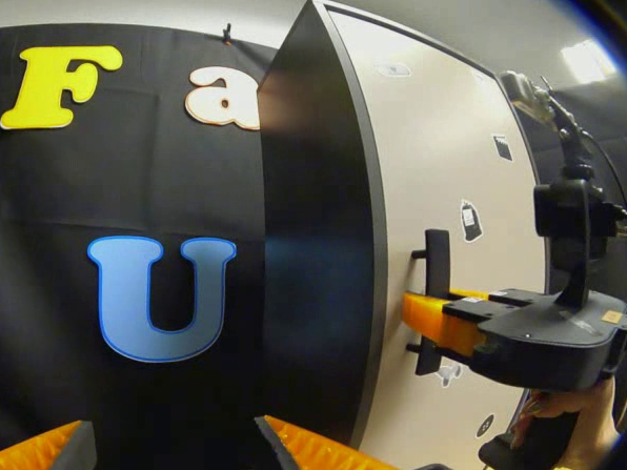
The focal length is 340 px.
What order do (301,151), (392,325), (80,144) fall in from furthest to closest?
1. (80,144)
2. (301,151)
3. (392,325)

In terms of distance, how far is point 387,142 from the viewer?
1.182ft

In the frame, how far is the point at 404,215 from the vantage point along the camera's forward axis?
350 mm

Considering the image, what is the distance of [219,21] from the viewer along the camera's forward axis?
39.25 inches

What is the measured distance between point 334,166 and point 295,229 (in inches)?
6.16

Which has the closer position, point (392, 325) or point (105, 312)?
point (392, 325)

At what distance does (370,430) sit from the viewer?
31.1 centimetres

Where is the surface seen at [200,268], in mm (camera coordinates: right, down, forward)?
(-252, 86, 719)

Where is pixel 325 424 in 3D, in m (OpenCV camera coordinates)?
(0.038, 0.255, 0.359)

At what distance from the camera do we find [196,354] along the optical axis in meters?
0.677

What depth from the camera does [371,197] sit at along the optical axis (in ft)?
1.101

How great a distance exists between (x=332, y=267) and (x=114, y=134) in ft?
2.106

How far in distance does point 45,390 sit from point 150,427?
265 millimetres

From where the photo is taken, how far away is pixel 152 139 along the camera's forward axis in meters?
0.729

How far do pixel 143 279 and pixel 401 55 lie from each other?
68.7cm

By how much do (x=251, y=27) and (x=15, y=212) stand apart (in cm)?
110.7

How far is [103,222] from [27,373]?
1.414 ft

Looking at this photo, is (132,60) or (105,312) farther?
(132,60)

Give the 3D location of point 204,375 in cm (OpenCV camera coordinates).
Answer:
(-22.8, 36.9, 68.0)

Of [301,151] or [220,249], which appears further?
[220,249]

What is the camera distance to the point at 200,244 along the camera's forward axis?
28.79 inches

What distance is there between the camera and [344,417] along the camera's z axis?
12.87 inches

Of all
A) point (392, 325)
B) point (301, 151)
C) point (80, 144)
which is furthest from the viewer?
point (80, 144)
